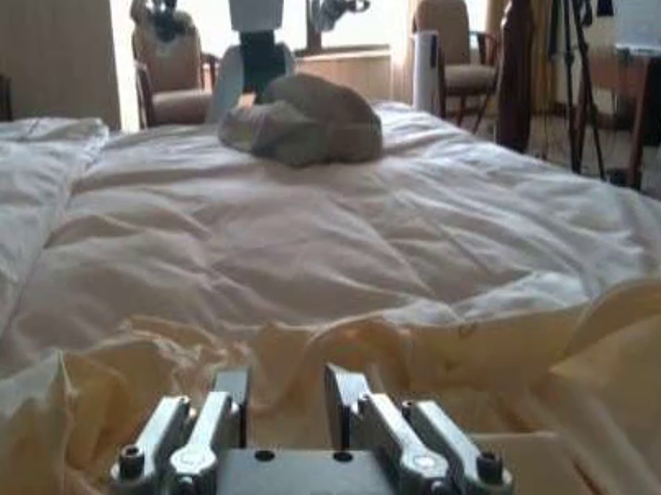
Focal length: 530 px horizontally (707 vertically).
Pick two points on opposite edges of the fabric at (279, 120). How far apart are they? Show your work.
Actual size ~ 45.4 cm
Opposite edges: (223, 120), (379, 120)
Size in the image = 379 - 223 = 156 px
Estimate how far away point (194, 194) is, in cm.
106.6
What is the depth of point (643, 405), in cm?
43.4
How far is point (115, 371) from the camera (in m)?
0.513
